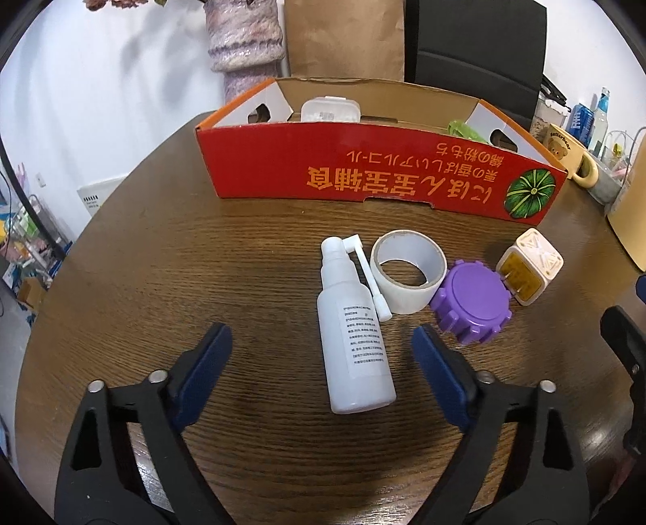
By my estimate, the white plug adapter at pixel (529,267) is 117 mm from the camera.
Comparing how far the tape roll at pixel (408,275) and the purple lid at pixel (470,301) are from the camera, the nearer is the purple lid.
By my estimate, the wooden table at pixel (162,263) is 164 mm from the camera.
By my estimate, the white spray bottle at pixel (353,327) is 103 mm from the camera.
The camera is separated from the point at (413,361) by 116 mm.
From the lens, the point at (389,353) is about 120 mm away.
The camera is separated from the point at (365,425) by 96 mm.
